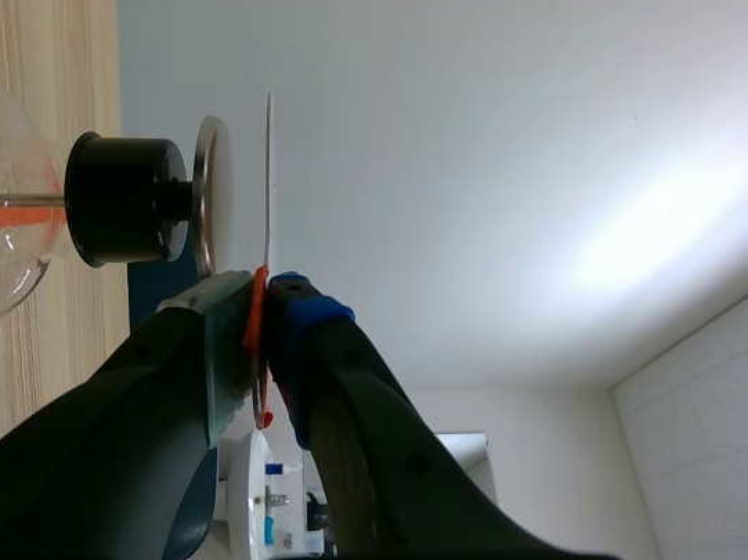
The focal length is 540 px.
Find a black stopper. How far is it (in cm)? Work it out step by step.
Location: (129, 192)
Edge pixels: (124, 139), (132, 260)
Size in pixels = √((132 - 124)² + (260 - 139)²) = 121 px
True size ≈ 3.5 cm
Depth = focal length · true size / size in pixels = 540 · 3.5 / 121 = 15.6 cm
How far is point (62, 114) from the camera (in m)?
0.399
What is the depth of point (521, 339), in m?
2.270
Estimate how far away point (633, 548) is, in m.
2.409
